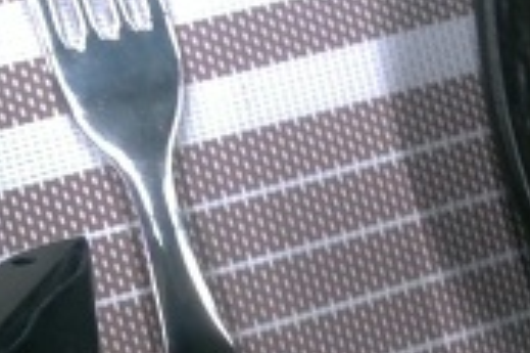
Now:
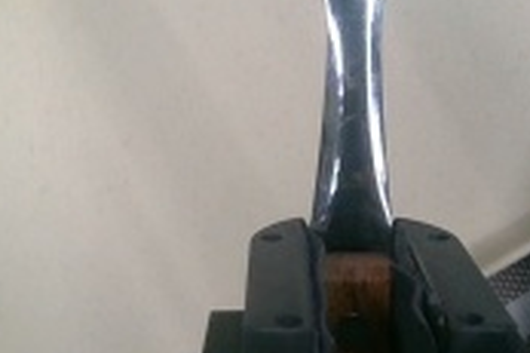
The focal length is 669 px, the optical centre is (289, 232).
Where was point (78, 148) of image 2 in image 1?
out of view
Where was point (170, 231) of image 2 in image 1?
out of view
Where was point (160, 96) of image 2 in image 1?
out of view
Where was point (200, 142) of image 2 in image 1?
out of view
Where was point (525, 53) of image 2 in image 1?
out of view
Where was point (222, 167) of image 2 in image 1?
out of view
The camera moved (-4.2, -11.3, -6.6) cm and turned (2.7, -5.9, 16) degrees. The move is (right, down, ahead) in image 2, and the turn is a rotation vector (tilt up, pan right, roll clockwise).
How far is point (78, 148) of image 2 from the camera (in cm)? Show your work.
Match in image 1: out of view, so can't triangulate
Estimated depth ≈ 19.8 cm
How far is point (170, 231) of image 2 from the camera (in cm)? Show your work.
Match in image 1: out of view, so can't triangulate
Estimated depth ≈ 19.8 cm
